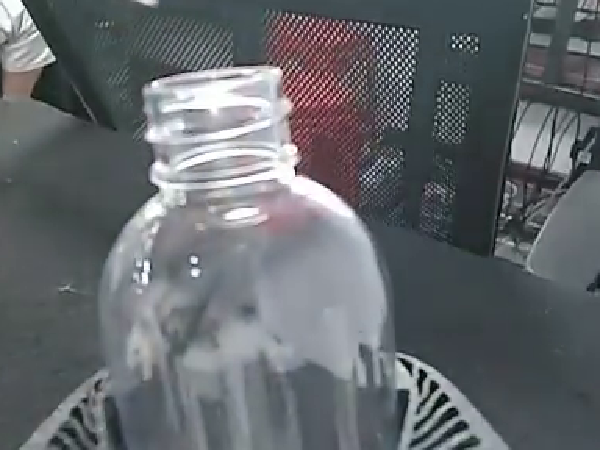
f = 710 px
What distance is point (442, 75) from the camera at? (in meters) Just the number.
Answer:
0.492
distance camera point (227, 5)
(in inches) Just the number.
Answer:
22.2
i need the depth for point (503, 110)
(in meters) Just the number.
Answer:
0.481
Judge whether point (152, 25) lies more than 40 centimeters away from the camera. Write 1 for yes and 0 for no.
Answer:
1
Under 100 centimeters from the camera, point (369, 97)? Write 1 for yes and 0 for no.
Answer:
1
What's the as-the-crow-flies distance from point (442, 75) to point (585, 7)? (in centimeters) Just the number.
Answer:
82.2
